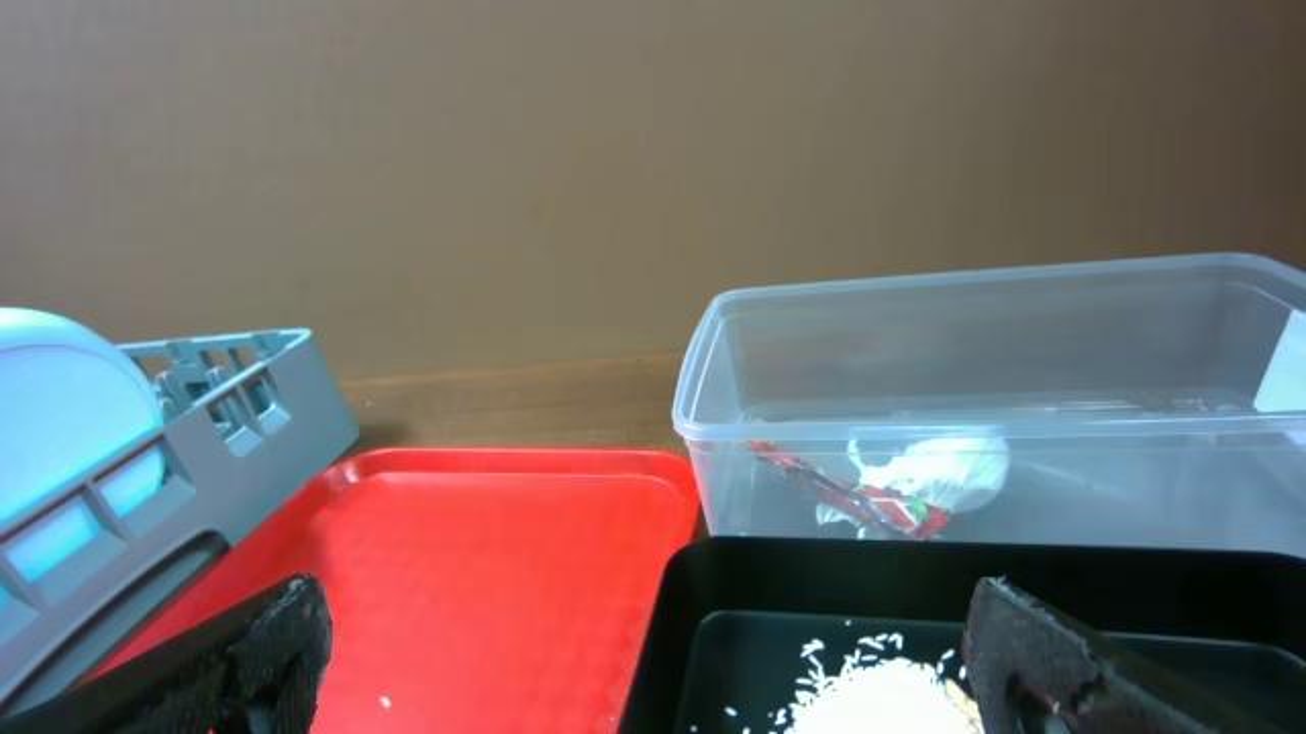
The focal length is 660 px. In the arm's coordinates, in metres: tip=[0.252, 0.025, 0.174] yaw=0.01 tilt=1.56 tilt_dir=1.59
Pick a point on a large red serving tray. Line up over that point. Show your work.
Large red serving tray: pixel (486, 551)
Where the gripper would land: below the picture
Offset right in the picture: about -0.133 m
Offset up in the picture: about 0.250 m
Picture right, in the arm's axes = (cos(yaw), sin(yaw)) = (cos(0.01), sin(0.01)) = (1.000, 0.010)
Picture up, in the arm's axes = (-sin(yaw), cos(yaw)) = (-0.010, 1.000)
Move = offset right * picture right + offset up * picture up = -0.133 * (1.000, 0.010) + 0.250 * (-0.010, 1.000) = (-0.136, 0.249) m
Target = tip + move = (0.252, 0.025) + (-0.136, 0.249) = (0.116, 0.274) m
Length of the move = sqrt((-0.136)^2 + 0.249^2) = 0.284 m
Lined up before moving (within 0.02 m)? 0.284 >= 0.02, so no
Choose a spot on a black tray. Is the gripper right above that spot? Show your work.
Black tray: pixel (1204, 608)
Where the gripper would land: below the picture
Offset right in the picture: about 0.209 m
Offset up in the picture: about 0.138 m
Picture right, in the arm's axes = (cos(yaw), sin(yaw)) = (cos(0.01), sin(0.01)) = (1.000, 0.010)
Picture up, in the arm's axes = (-sin(yaw), cos(yaw)) = (-0.010, 1.000)
Move = offset right * picture right + offset up * picture up = 0.209 * (1.000, 0.010) + 0.138 * (-0.010, 1.000) = (0.208, 0.140) m
Target = tip + move = (0.252, 0.025) + (0.208, 0.140) = (0.460, 0.165) m
Length of the move = sqrt(0.208^2 + 0.140^2) = 0.251 m
Lined up (within 0.02 m)? 0.251 >= 0.02, so no
